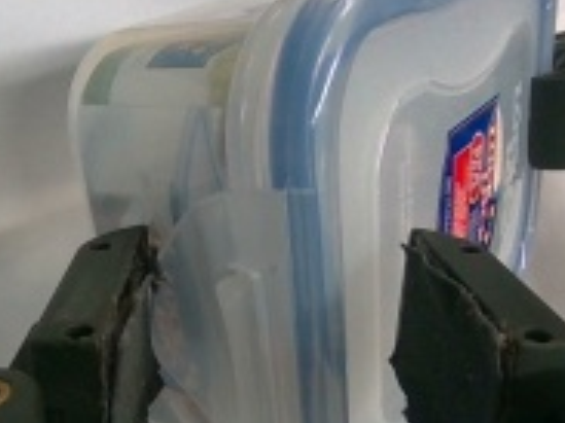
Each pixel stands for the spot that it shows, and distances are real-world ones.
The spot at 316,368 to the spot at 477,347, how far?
0.02 m.
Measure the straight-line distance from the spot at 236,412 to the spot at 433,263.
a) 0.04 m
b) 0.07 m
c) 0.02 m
a) 0.04 m
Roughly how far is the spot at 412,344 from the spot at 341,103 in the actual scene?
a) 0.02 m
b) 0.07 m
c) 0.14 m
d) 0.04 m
d) 0.04 m
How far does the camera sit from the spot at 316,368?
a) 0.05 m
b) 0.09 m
b) 0.09 m
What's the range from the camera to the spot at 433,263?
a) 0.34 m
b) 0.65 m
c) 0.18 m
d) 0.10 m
d) 0.10 m
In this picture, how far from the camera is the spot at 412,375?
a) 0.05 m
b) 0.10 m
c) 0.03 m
b) 0.10 m
